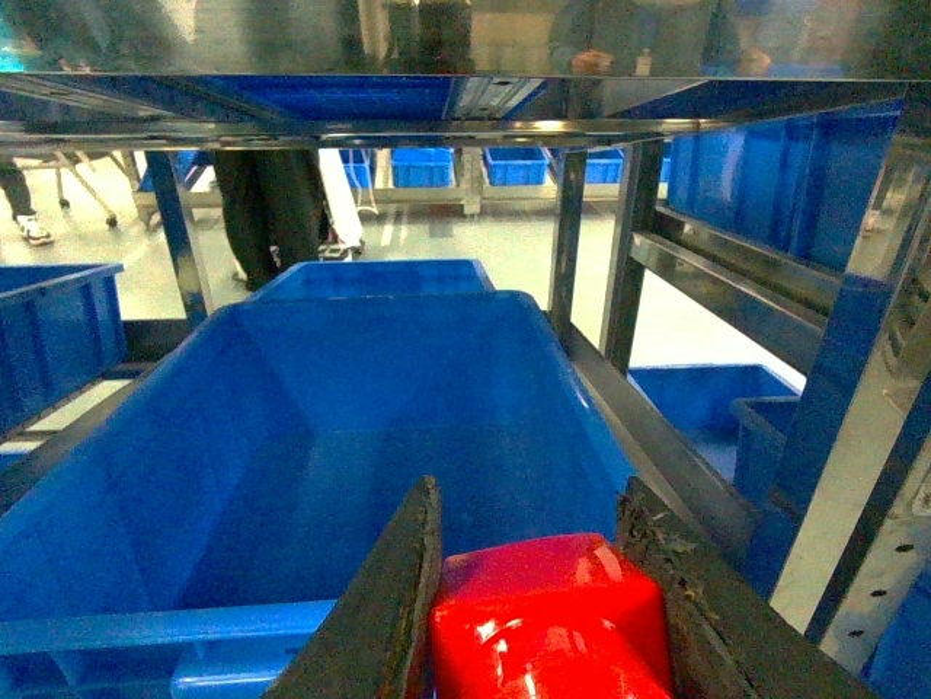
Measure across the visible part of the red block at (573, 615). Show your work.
True size ≈ 3.1 cm
Endpoints: (431, 615), (664, 615)
Apparent size = 664 − 431 = 233 px
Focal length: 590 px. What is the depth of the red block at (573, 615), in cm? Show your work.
Depth = focal length × true size / apparent size = 590 × 3.1 / 233 = 7.8 cm
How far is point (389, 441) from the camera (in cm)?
66.9
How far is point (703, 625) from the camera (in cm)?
6.8
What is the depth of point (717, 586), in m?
0.071
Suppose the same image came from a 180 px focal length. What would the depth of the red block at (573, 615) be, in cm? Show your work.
Depth = focal length × true size / apparent size = 180 × 3.1 / 233 = 2.4 cm
